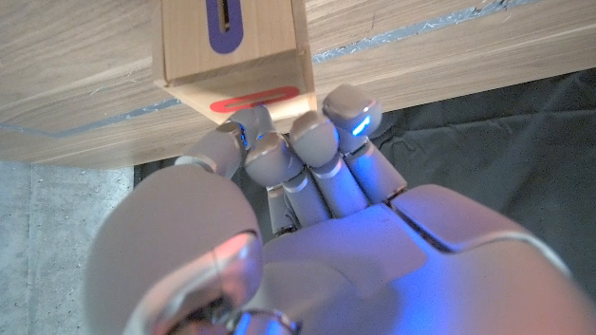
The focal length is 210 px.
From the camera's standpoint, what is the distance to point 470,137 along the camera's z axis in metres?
0.491

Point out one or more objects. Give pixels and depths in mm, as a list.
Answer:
- wooden box (234, 43): 113 mm

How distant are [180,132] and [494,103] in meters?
0.682

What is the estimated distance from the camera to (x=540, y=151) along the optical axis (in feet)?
1.546

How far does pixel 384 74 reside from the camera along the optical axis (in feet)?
1.104

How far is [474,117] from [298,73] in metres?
0.541

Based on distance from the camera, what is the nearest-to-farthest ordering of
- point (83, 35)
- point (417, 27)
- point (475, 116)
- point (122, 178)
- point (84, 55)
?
point (83, 35) → point (84, 55) → point (417, 27) → point (475, 116) → point (122, 178)

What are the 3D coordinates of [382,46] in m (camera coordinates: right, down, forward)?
(0.105, -0.139, 0.270)

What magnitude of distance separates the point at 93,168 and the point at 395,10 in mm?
808

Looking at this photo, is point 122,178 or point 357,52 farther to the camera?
point 122,178

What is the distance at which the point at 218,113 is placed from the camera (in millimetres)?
166

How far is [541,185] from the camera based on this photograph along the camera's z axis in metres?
0.470

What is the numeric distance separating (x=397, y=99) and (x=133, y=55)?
433 mm

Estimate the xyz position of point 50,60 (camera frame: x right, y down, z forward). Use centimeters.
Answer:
(-25.0, -10.0, 20.7)

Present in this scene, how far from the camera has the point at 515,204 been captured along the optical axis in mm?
476

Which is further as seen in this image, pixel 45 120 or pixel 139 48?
pixel 45 120

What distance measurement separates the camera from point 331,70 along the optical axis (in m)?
0.303

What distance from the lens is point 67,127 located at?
342 millimetres
